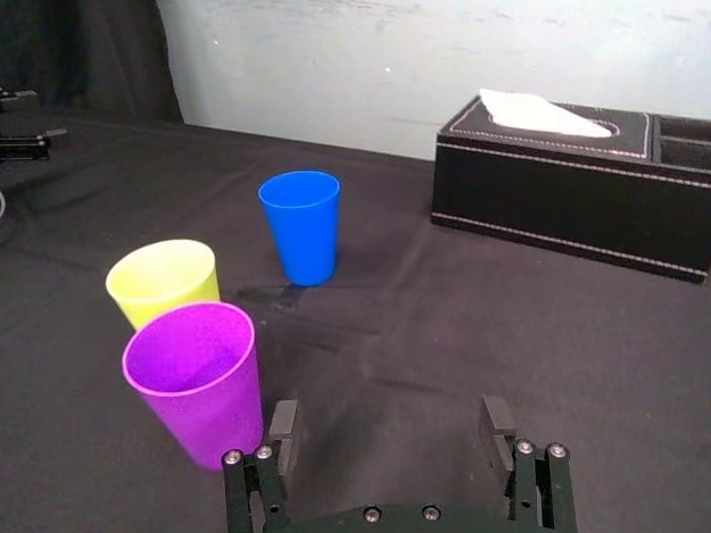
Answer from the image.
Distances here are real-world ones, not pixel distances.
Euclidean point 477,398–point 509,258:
16.2 centimeters
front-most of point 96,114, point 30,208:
Point 30,208
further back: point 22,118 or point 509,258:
Point 22,118
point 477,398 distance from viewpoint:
28.4 centimeters
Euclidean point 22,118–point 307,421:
85.4 centimeters
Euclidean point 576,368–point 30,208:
59.4 centimeters
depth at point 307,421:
27.6 centimeters
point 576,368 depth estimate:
29.9 centimeters
